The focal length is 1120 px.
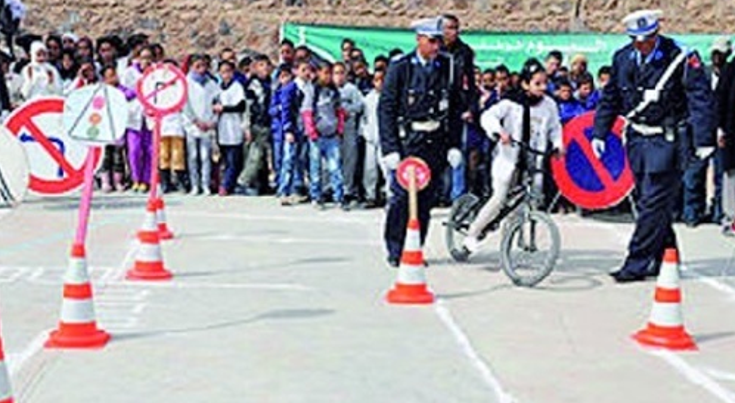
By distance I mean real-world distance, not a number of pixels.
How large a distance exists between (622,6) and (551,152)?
9.69 metres

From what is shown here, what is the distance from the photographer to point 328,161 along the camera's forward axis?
46.9 ft

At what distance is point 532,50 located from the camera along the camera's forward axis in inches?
705

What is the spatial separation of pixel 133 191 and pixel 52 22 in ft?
16.6

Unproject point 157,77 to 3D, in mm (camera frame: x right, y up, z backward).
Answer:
(-2077, 1225, -11035)

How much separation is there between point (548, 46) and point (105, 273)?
10.4 metres

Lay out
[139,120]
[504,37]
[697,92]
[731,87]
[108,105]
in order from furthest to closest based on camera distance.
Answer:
[504,37], [139,120], [731,87], [697,92], [108,105]

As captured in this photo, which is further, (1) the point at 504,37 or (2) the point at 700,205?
(1) the point at 504,37

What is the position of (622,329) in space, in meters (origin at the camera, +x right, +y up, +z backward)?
(1.81, -0.91, -7.92)

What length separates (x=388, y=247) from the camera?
33.1ft

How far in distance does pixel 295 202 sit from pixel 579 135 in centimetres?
436

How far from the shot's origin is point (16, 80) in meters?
14.8

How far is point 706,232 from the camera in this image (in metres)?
13.1

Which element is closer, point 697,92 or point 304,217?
point 697,92

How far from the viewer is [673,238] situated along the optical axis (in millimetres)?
9845

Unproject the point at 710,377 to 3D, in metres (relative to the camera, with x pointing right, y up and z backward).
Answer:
(2.08, -1.07, -6.77)

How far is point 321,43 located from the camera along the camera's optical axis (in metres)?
17.9

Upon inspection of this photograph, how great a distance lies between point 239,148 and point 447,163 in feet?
18.1

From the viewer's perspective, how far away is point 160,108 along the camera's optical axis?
10.8 meters

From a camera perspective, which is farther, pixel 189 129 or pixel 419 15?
pixel 419 15

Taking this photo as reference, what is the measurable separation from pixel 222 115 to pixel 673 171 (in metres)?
7.14

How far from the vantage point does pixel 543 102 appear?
1064cm

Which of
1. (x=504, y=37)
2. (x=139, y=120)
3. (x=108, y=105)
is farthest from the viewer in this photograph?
(x=504, y=37)
